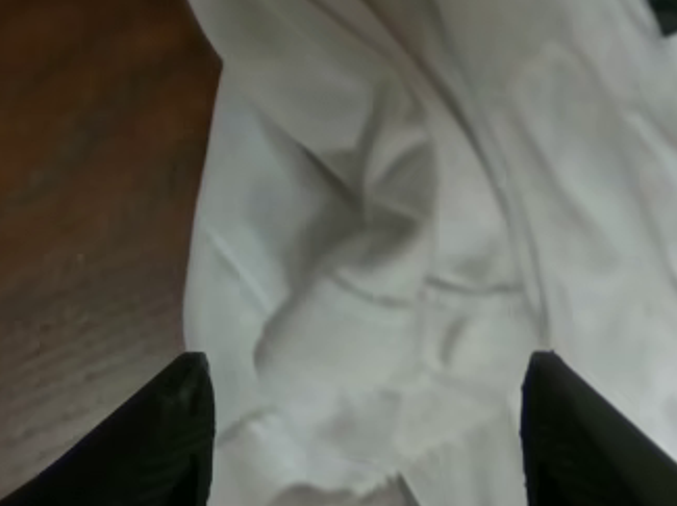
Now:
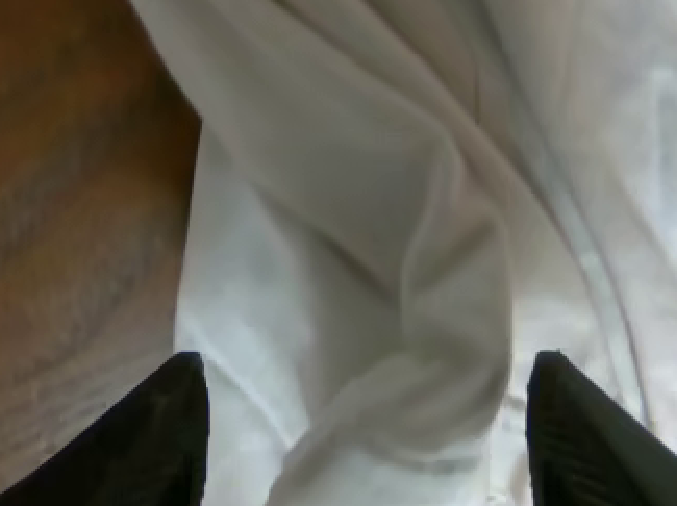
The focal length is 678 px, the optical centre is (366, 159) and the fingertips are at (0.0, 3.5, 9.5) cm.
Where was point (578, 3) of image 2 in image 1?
out of view
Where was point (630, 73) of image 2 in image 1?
[532, 45]
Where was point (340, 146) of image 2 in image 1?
[320, 88]
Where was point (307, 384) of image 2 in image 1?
[289, 267]
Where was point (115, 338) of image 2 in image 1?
[146, 237]
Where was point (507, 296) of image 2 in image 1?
[437, 194]
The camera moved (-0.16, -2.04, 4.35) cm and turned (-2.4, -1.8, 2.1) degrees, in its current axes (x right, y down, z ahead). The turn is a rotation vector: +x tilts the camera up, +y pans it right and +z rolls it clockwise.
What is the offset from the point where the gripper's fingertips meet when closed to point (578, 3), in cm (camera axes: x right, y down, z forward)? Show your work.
In image 1: out of view, so can't triangulate
Depth by eye: about 11.0 cm
Right of the camera = (x - centre x) * depth / focal length = (578 - 366) * 11.0 / 678 = 3.4 cm
Down from the camera = (y - centre y) * depth / focal length = (3 - 159) * 11.0 / 678 = -2.5 cm
Offset = (right, down, depth) - fingertips = (3.4, -2.5, 11.0) - (0.0, 3.5, 9.5) = (3.4, -6.0, 1.5) cm
If I closed now, would that point be between the fingertips? no
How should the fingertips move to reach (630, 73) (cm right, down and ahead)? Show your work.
In image 1: (532, 45)
Lens distortion: small
Without the rotation = (532, 45) rotated by (2.4, 1.8, -2.1) degrees = (551, 8)
Shift in x = 551 - 630 = -79 px
Pixels from centre = 551 - 366 = 185 px
Depth = (focal length * move right - pixels from centre * move ahead) / shift = (678 * (-0.16) - 185 * 4.35) / (-79) = (-108.48 - 804.75) / (-79) = -913.23 / (-79) = 11.6 cm
Right of the camera = (x - centre x) * depth / focal length = (630 - 366) * 11.6 / 678 = 4.5 cm
Down from the camera = (y - centre y) * depth / focal length = (73 - 159) * 11.6 / 678 = -1.5 cm
Offset = (right, down, depth) - fingertips = (4.5, -1.5, 11.6) - (0.0, 3.5, 9.5) = (4.5, -5.0, 2.1) cm
If I closed now, would that point be between the fingertips? no
